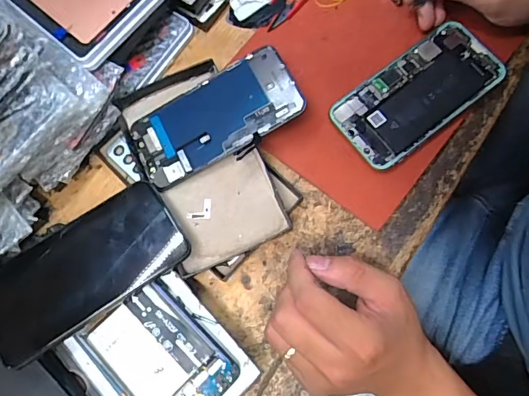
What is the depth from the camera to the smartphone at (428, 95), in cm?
39.8
